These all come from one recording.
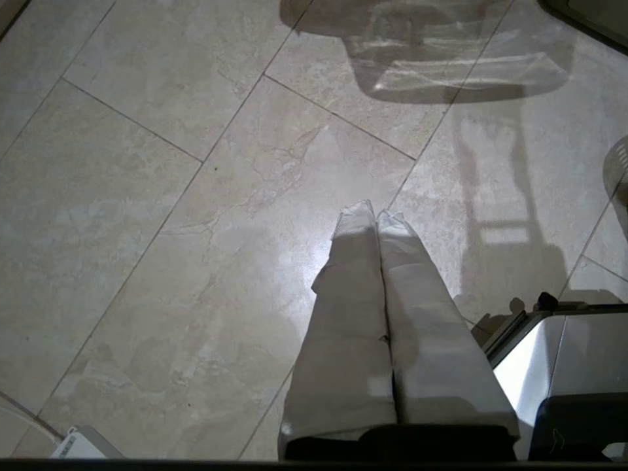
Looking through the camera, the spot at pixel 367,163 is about 0.788 m away.
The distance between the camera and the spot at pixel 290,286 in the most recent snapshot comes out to 0.766 m.
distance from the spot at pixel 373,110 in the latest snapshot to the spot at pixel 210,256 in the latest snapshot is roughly 0.410 m
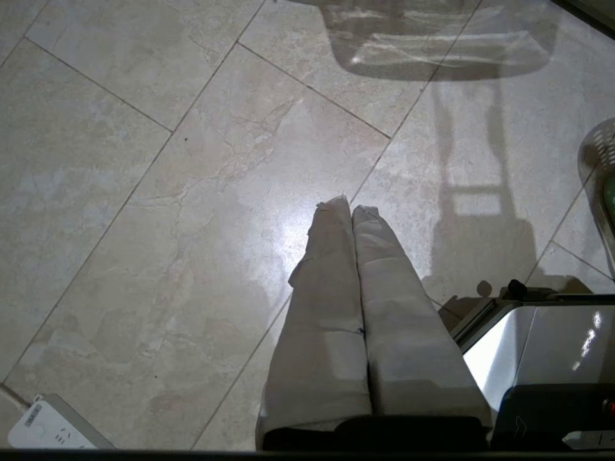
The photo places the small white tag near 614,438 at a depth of 0.476 m.
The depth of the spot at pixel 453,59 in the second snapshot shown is 0.772 m.
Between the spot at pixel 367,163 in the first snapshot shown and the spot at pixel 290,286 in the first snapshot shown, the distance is 0.267 m.
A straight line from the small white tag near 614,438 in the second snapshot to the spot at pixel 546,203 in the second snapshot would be 0.407 m long.
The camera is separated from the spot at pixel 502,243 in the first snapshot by 0.750 m.
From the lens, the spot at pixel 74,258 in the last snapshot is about 0.747 m away.
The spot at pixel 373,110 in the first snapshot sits 0.803 m from the camera.
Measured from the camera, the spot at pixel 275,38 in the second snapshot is 0.776 m away.
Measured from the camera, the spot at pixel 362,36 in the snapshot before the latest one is 0.826 m away.
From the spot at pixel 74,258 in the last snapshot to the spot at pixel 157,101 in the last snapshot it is 0.323 m.
